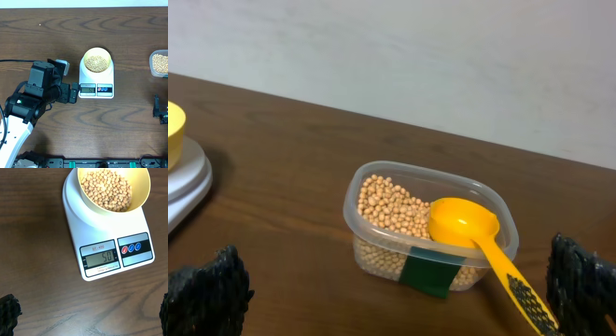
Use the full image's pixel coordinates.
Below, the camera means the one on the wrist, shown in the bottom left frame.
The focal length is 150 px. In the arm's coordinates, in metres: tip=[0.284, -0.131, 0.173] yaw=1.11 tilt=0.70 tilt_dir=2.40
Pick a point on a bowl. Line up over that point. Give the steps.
Bowl: at (140, 196)
Spot straight below the gripper: (66, 292)
Error right in the picture ~ 0.110 m
Error up in the picture ~ 0.159 m
Picture right, in the arm's axes = (cos(yaw), sin(yaw)) = (cos(1.11), sin(1.11)) = (0.445, 0.896)
Picture up, in the arm's axes = (-sin(yaw), cos(yaw)) = (-0.896, 0.445)
Move = error right * picture right + error up * picture up = 0.110 * (0.445, 0.896) + 0.159 * (-0.896, 0.445) = (-0.094, 0.169) m
Target = tip + move = (0.284, -0.131) + (-0.094, 0.169) = (0.190, 0.038) m
Length of the move = sqrt((-0.094)**2 + 0.169**2) = 0.193 m
Lined up before the move (within 0.02 m)? 0.193 >= 0.02, so no
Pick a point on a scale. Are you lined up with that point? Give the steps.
Scale: at (76, 233)
Spot straight below the gripper: (66, 292)
Error right in the picture ~ 0.009 m
Error up in the picture ~ 0.101 m
Picture right, in the arm's axes = (cos(yaw), sin(yaw)) = (cos(1.11), sin(1.11)) = (0.445, 0.896)
Picture up, in the arm's axes = (-sin(yaw), cos(yaw)) = (-0.896, 0.445)
Move = error right * picture right + error up * picture up = 0.009 * (0.445, 0.896) + 0.101 * (-0.896, 0.445) = (-0.086, 0.053) m
Target = tip + move = (0.284, -0.131) + (-0.086, 0.053) = (0.198, -0.078) m
Length of the move = sqrt((-0.086)**2 + 0.053**2) = 0.101 m
Lined up (within 0.02 m)? 0.101 >= 0.02, so no
